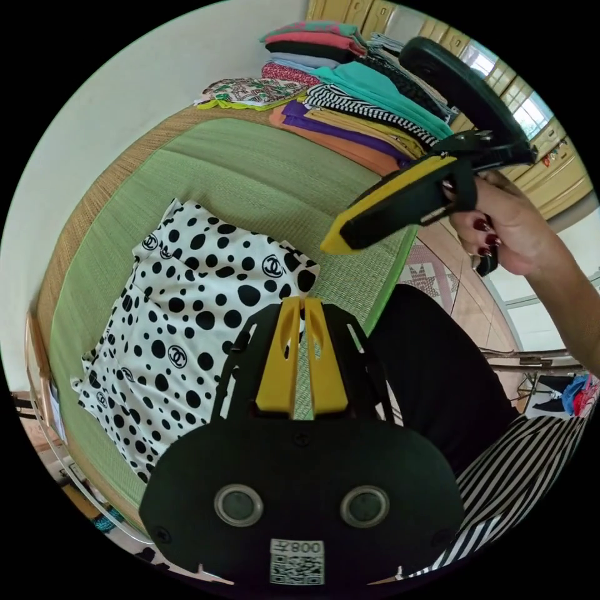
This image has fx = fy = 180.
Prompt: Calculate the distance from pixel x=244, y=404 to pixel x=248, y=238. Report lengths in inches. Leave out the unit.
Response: 10.2

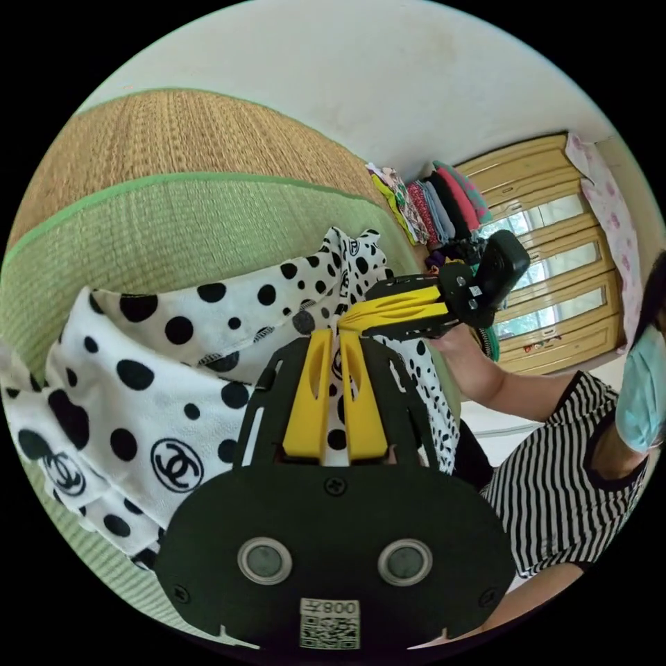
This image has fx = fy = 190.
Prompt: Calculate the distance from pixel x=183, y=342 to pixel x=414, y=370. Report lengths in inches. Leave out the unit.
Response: 17.1

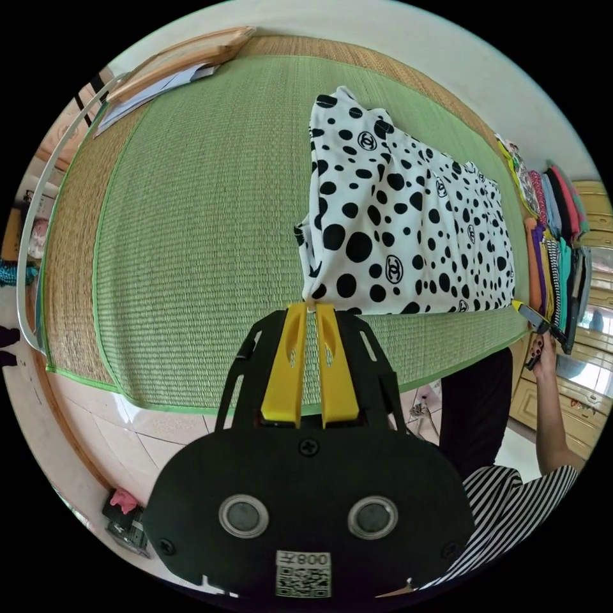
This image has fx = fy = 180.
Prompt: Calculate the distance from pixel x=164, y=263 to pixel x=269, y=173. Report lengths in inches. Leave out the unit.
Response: 7.8

